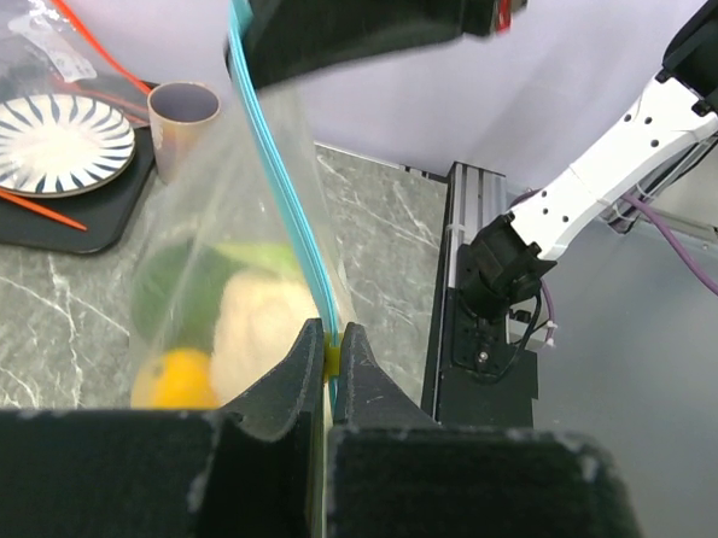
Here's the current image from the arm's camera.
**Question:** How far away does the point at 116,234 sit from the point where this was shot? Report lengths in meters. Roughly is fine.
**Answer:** about 0.57 m

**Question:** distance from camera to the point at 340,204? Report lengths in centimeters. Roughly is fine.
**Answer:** about 70 cm

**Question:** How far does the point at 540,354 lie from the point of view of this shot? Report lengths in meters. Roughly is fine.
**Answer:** about 0.61 m

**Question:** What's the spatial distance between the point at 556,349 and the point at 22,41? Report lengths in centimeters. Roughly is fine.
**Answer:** about 85 cm

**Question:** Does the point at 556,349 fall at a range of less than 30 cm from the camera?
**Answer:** no

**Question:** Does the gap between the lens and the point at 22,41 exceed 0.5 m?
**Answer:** yes

